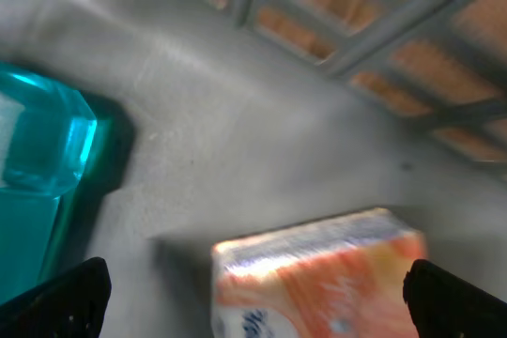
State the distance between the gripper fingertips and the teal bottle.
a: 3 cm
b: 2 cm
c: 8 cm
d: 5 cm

c

